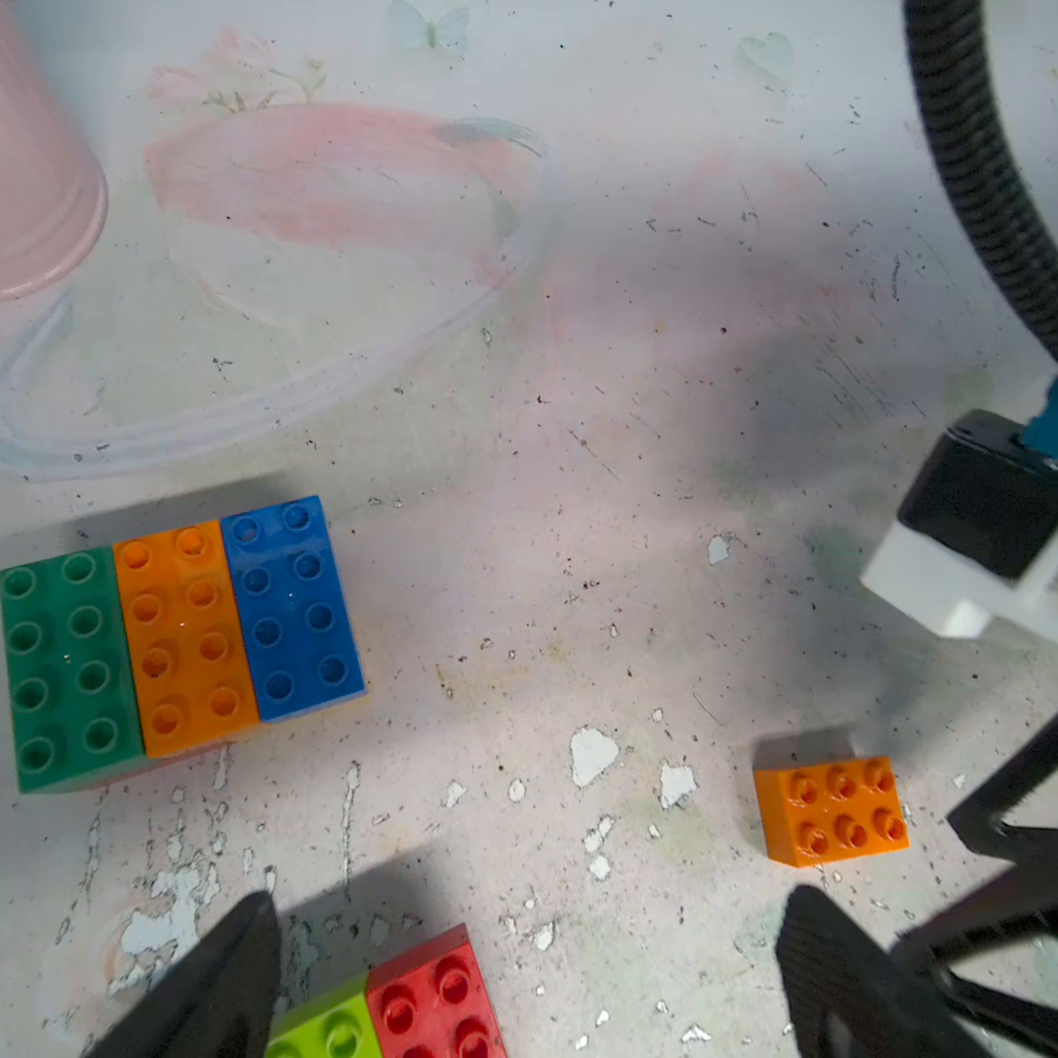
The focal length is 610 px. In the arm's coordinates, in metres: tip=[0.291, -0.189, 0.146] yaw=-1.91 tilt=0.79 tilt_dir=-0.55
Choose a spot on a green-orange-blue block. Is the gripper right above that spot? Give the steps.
Green-orange-blue block: at (178, 636)
Where the gripper would land: (457, 813)
Offset right in the image ≈ -0.090 m
Offset up in the image ≈ 0.053 m
Image right, in the arm's axes = (cos(yaw), sin(yaw)) = (cos(-1.91), sin(-1.91)) = (-0.333, -0.943)
Image up, in the arm's axes = (-sin(yaw), cos(yaw)) = (0.943, -0.333)
Move = offset right × image right + offset up × image up = -0.090 × (-0.333, -0.943) + 0.053 × (0.943, -0.333) = (0.080, 0.067) m
Goal = tip + move = (0.291, -0.189) + (0.080, 0.067) = (0.371, -0.122) m
Length of the move = √(0.080² + 0.067²) = 0.104 m
Lined up (within 0.02 m)? 0.104 ≥ 0.02, so no
